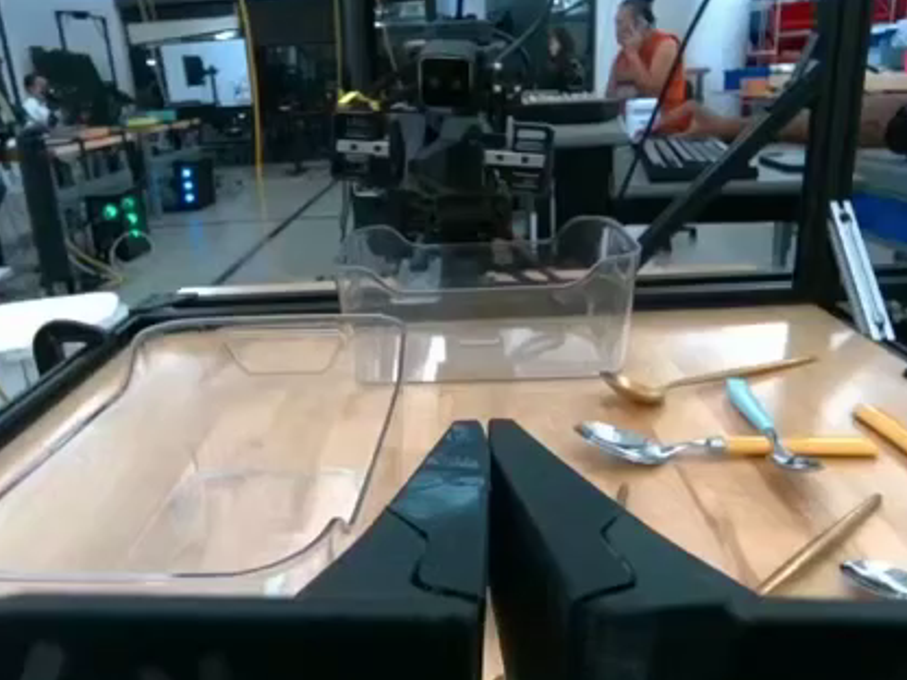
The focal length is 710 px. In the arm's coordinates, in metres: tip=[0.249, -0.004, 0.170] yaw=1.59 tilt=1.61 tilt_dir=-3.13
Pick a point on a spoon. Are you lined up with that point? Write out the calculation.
Spoon: at (879, 576)
Where the gripper would land, going straight down: below the picture
Offset right in the picture ≈ 0.196 m
Offset up in the picture ≈ 0.179 m
Picture right, in the arm's axes = (cos(yaw), sin(yaw)) = (cos(1.59), sin(1.59)) = (-0.019, 1.000)
Picture up, in the arm's axes = (-sin(yaw), cos(yaw)) = (-1.000, -0.019)
Move = offset right * picture right + offset up * picture up = 0.196 * (-0.019, 1.000) + 0.179 * (-1.000, -0.019) = (-0.183, 0.193) m
New position = tip + move = (0.249, -0.004) + (-0.183, 0.193) = (0.066, 0.189) m
Distance to move = sqrt((-0.183)^2 + 0.193^2) = 0.266 m
Lined up (within 0.02 m)? 0.266 >= 0.02, so no
